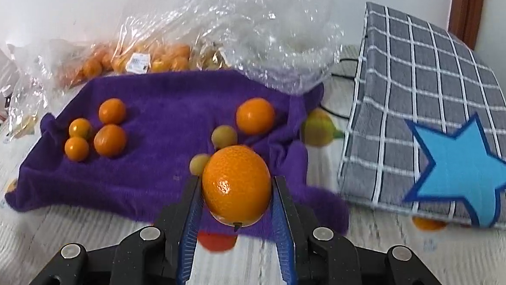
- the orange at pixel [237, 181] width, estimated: 29 mm.
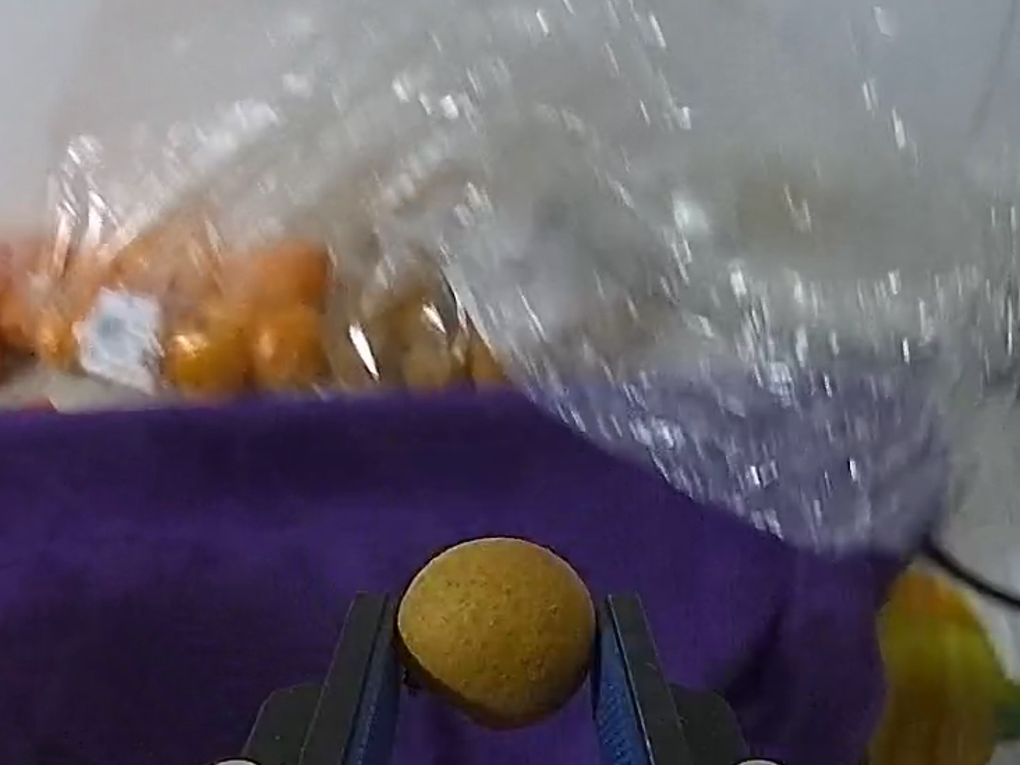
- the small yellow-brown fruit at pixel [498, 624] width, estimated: 27 mm.
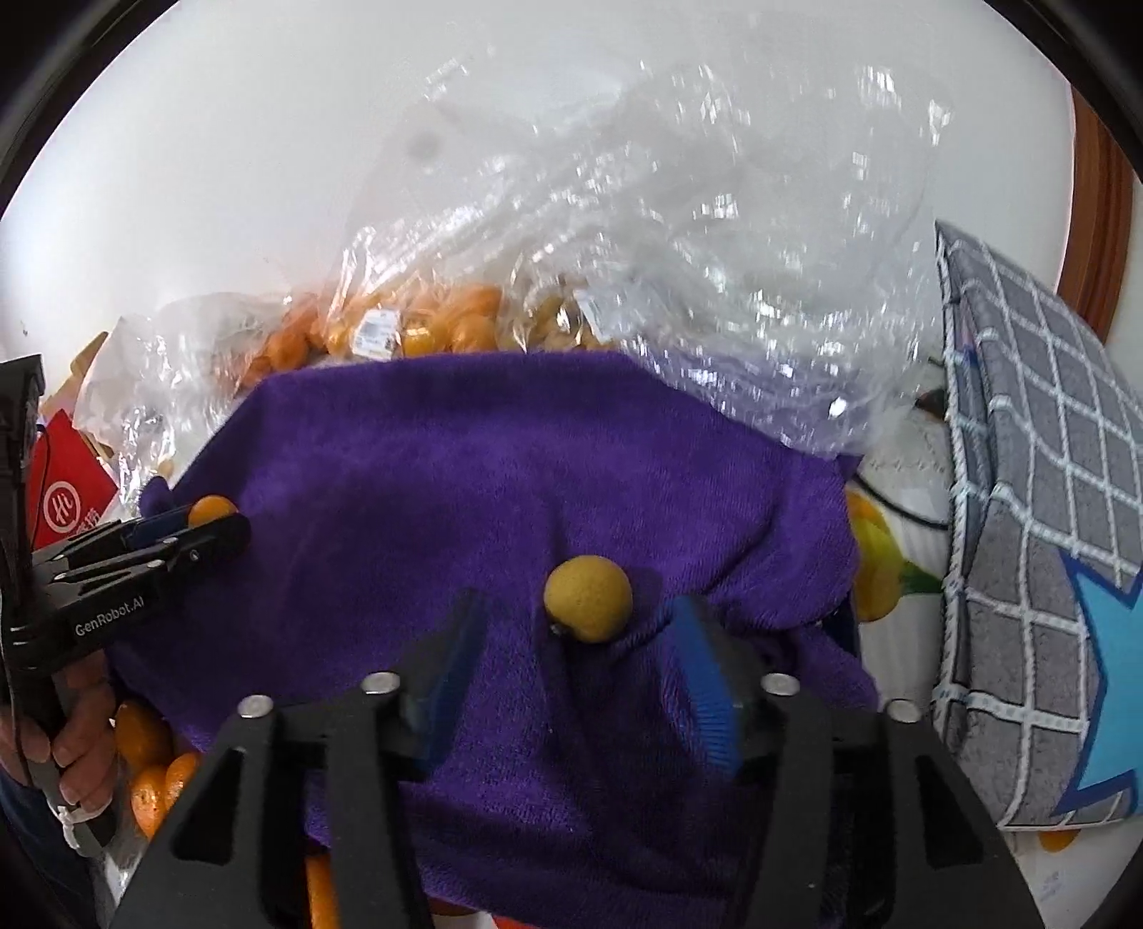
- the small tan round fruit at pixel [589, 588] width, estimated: 27 mm.
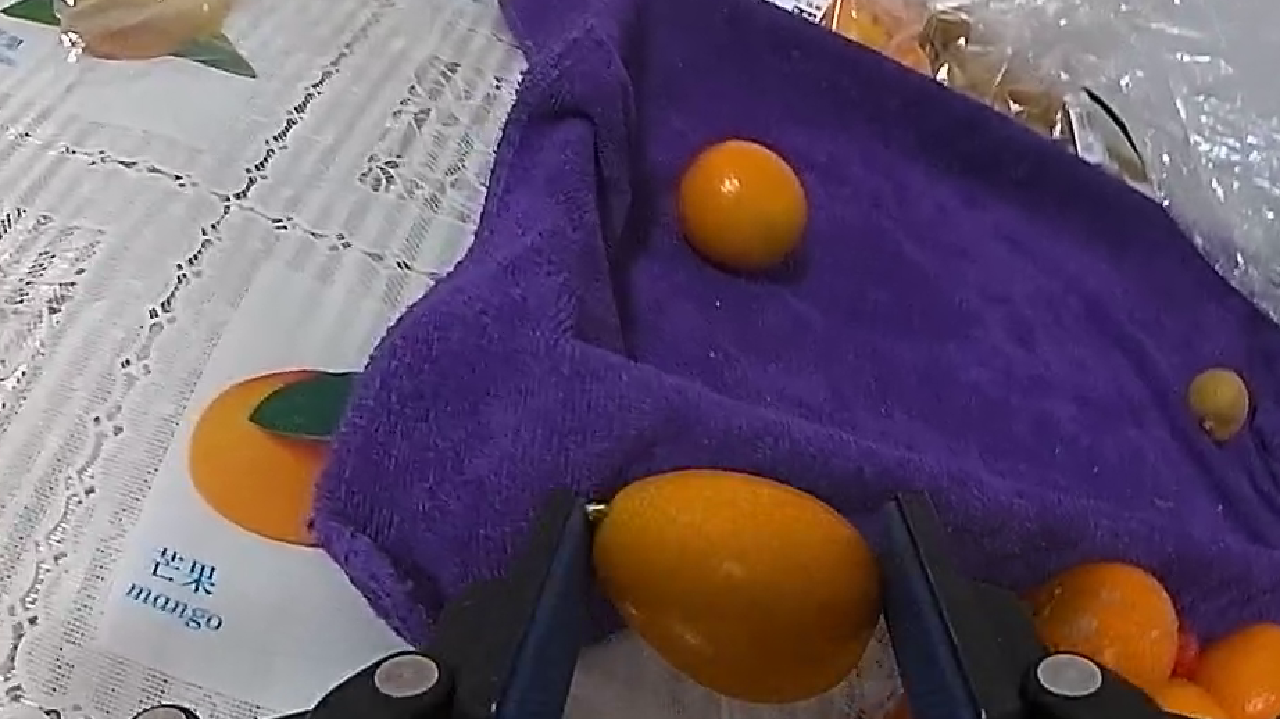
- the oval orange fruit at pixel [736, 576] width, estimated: 40 mm.
